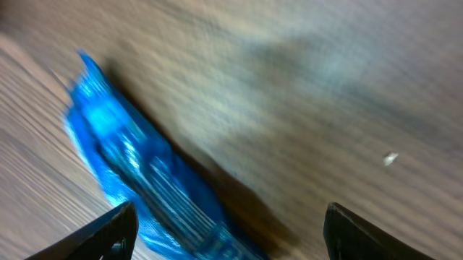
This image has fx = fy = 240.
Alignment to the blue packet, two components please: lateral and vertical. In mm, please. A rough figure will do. Adjust 24mm to the left and 43mm down.
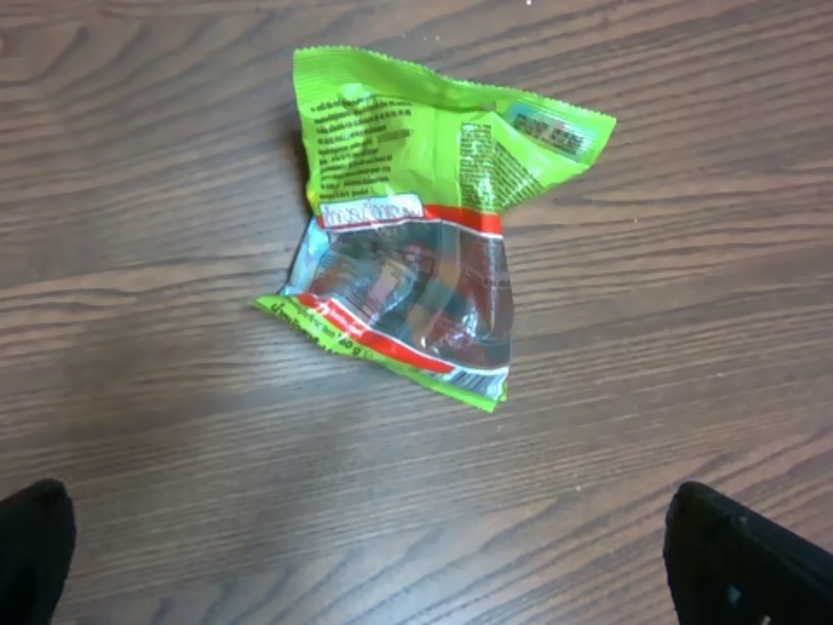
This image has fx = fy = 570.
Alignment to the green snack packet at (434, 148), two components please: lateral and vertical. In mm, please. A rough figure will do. Adjust 32mm to the right and 29mm up.
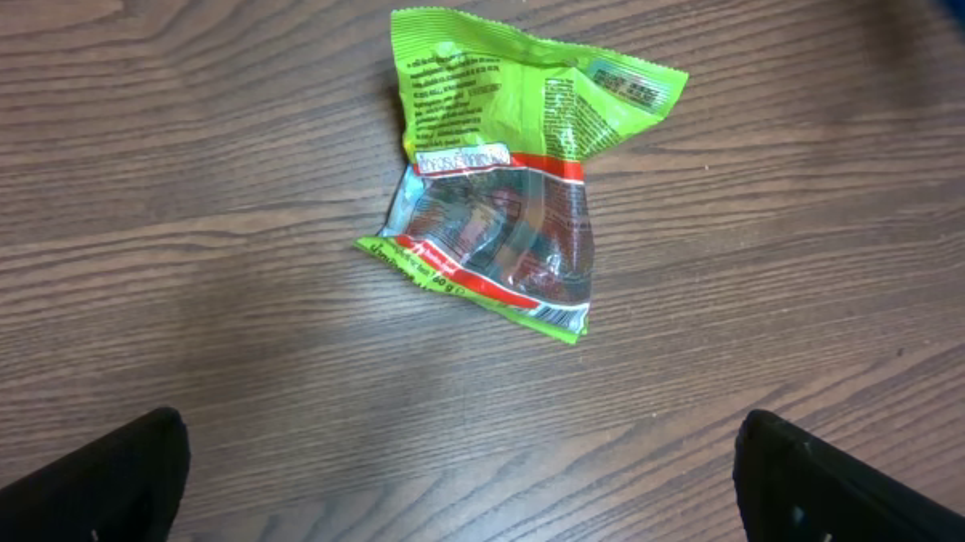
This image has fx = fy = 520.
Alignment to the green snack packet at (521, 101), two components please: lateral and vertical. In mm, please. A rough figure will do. Adjust 32mm to the right and 29mm up.
